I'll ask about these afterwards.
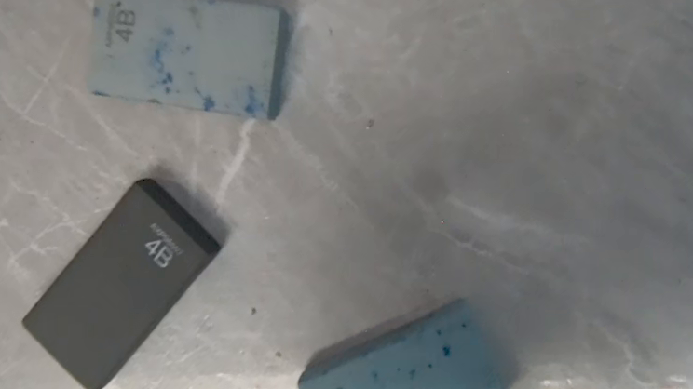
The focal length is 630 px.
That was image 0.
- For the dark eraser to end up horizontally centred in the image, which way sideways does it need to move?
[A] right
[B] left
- A
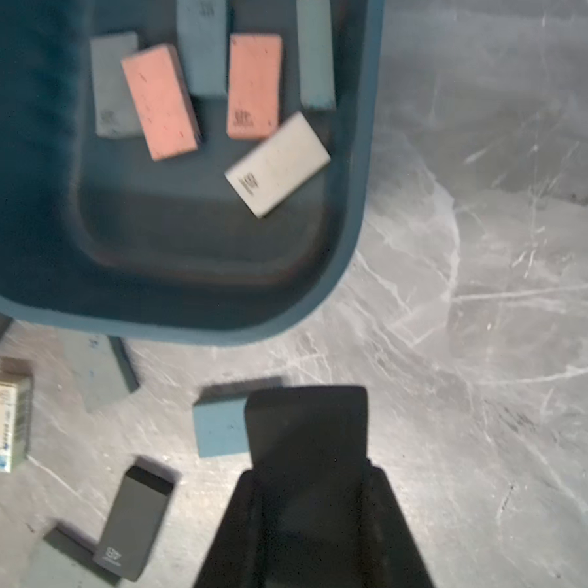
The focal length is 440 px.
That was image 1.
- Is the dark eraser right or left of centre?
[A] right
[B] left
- B
